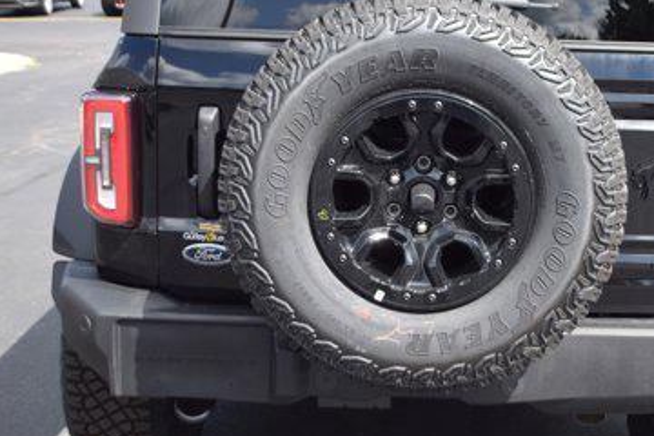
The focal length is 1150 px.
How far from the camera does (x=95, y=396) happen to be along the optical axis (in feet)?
11.7

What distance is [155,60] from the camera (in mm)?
3156

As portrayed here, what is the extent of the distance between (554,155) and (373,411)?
1897mm

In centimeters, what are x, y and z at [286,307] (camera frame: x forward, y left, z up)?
(282, 10, -22)

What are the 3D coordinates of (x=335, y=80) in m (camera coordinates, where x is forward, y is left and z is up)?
(2.74, -0.02, 0.33)

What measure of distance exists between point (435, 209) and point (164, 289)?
87cm

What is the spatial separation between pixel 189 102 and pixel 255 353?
692mm

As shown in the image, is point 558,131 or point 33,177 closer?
point 558,131

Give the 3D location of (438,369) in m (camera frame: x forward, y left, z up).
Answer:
(2.79, -0.27, -0.37)

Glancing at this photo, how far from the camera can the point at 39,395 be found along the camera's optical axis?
4.60 metres

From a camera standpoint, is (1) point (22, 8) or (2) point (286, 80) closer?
(2) point (286, 80)

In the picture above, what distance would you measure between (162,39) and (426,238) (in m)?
0.94

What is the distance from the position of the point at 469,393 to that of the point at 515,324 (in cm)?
30

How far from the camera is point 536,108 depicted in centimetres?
271

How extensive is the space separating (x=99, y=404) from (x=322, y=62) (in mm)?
1414

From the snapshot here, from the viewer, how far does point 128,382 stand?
3.16m

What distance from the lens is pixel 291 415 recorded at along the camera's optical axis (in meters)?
4.39

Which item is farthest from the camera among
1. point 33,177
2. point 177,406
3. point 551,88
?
point 33,177

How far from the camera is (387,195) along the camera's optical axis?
282 centimetres

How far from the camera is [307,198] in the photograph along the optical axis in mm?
2824

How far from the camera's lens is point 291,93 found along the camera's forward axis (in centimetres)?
276

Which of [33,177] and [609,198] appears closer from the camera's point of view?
[609,198]

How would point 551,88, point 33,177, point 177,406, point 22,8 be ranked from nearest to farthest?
point 551,88 < point 177,406 < point 33,177 < point 22,8
